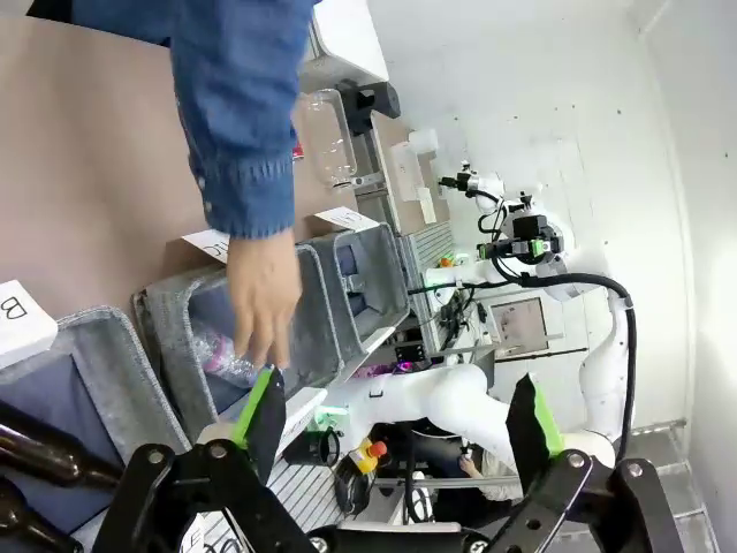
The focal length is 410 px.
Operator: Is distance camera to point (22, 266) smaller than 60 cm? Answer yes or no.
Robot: Yes
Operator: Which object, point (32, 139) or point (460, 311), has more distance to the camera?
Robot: Point (460, 311)
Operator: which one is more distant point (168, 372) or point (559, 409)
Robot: Point (559, 409)
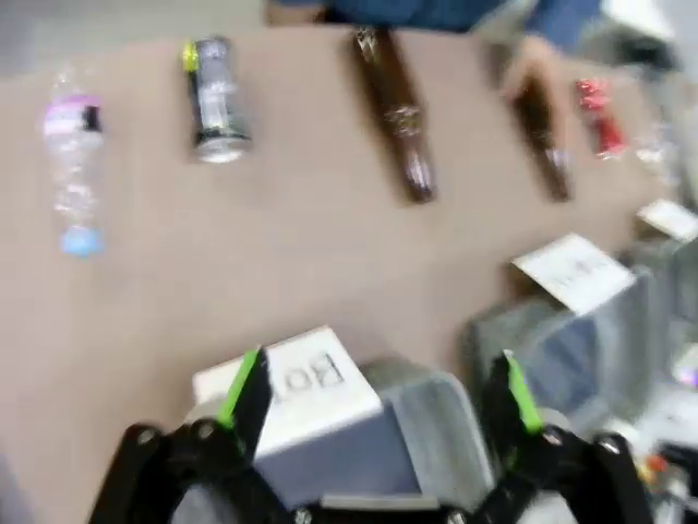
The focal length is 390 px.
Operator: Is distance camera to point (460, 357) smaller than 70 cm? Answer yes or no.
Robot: Yes
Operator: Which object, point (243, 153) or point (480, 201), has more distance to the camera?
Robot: Point (480, 201)
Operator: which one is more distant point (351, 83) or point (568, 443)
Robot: Point (351, 83)
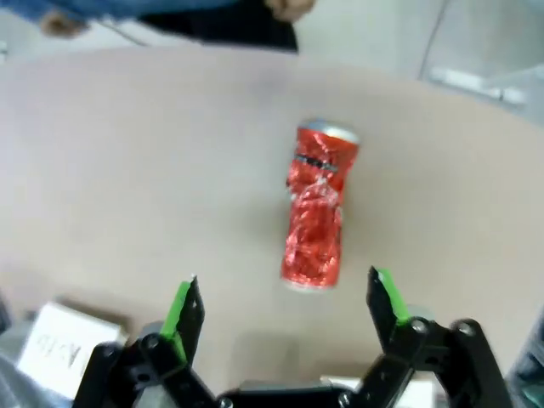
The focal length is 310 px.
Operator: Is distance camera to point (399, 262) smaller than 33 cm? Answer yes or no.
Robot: Yes
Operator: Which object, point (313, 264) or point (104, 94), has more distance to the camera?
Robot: Point (104, 94)
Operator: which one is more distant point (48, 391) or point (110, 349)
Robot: Point (48, 391)
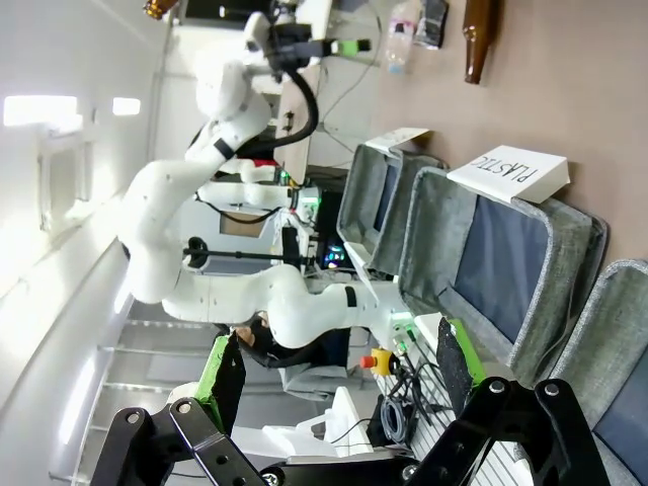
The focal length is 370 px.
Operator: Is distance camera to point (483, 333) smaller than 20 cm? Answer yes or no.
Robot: No
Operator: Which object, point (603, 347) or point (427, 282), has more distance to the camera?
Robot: Point (427, 282)
